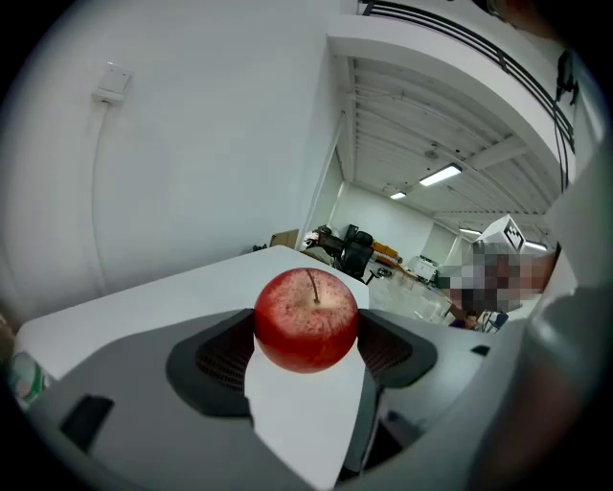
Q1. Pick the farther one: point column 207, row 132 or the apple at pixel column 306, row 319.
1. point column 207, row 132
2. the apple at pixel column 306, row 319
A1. 1

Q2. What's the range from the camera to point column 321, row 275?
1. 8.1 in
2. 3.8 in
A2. 2

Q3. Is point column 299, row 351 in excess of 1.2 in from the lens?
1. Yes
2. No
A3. 1

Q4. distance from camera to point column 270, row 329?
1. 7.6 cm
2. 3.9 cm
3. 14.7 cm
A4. 1

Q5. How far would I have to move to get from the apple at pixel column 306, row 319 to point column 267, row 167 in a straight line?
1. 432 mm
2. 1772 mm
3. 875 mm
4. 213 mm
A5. 3

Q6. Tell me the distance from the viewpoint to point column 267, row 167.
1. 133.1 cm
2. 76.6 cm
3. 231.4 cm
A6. 2

